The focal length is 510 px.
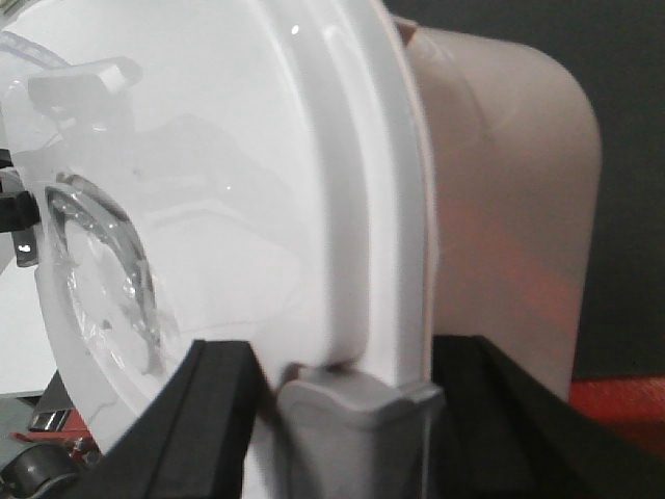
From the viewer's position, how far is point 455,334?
11.1 centimetres

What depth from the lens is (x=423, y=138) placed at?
8.7 cm

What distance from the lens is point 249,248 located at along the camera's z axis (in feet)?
0.347

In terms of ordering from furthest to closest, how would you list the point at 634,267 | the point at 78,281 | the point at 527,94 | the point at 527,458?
1. the point at 634,267
2. the point at 78,281
3. the point at 527,94
4. the point at 527,458

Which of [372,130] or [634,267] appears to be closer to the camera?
[372,130]

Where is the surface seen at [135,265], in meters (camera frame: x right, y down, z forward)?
(-0.057, 0.009, 0.149)

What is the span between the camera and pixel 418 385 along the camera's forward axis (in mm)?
89

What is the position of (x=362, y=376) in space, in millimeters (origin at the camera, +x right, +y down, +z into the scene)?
(5, 26, 91)

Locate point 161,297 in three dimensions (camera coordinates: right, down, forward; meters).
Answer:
(-0.047, 0.018, 0.142)

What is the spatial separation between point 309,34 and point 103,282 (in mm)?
122

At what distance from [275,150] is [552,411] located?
6.4 cm

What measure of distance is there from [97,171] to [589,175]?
134 mm

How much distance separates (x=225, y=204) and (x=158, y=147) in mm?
26

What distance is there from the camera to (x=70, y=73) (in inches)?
5.64

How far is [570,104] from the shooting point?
12.9 centimetres

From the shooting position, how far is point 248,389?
0.098m

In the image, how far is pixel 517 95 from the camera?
12.1cm

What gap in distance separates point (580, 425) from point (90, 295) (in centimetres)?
16.7

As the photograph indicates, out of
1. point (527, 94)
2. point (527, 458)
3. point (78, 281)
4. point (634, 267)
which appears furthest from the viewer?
point (634, 267)

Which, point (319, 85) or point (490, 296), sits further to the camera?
point (490, 296)

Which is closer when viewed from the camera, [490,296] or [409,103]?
[409,103]

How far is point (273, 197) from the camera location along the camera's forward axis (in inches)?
3.77

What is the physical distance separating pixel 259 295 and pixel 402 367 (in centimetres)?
3.4
